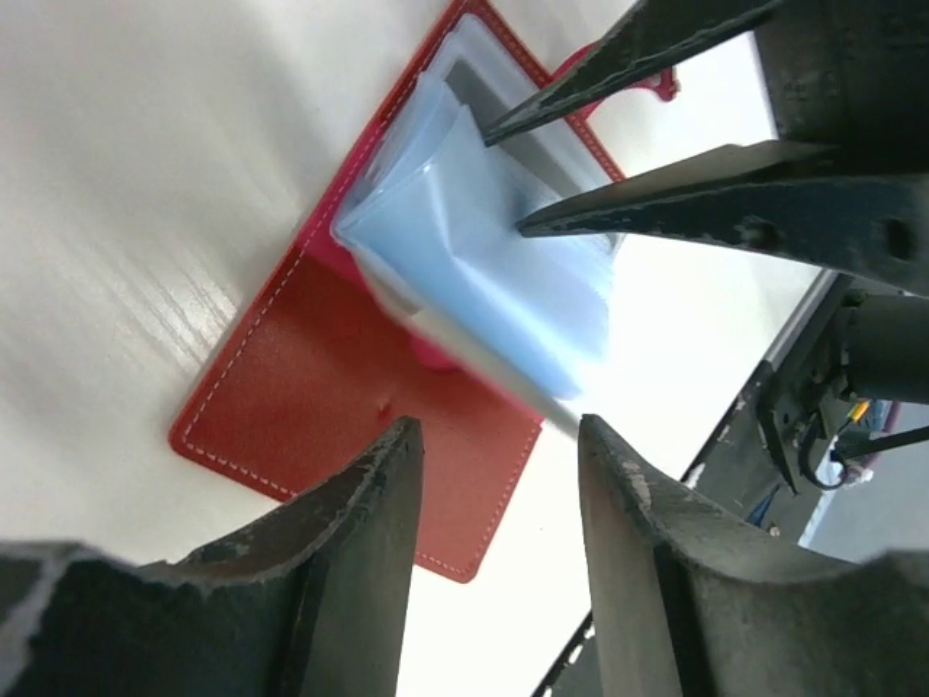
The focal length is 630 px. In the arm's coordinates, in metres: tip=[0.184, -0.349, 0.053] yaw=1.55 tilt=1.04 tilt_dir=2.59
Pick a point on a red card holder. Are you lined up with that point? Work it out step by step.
Red card holder: pixel (318, 373)
Going straight down, the gripper lands at: (396, 409)
Gap right in the picture: about -0.024 m
Gap up in the picture: about 0.012 m
Picture right, in the arm's axes = (cos(yaw), sin(yaw)) = (cos(1.55), sin(1.55)) = (0.021, 1.000)
Picture up, in the arm's axes = (-sin(yaw), cos(yaw)) = (-1.000, 0.021)
Move = gap right * picture right + gap up * picture up = -0.024 * (0.021, 1.000) + 0.012 * (-1.000, 0.021) = (-0.013, -0.024) m
Goal = tip + move = (0.184, -0.349) + (-0.013, -0.024) = (0.171, -0.373) m
Distance to move = sqrt((-0.013)^2 + (-0.024)^2) = 0.027 m
Lined up (within 0.02 m)? 0.027 >= 0.02, so no
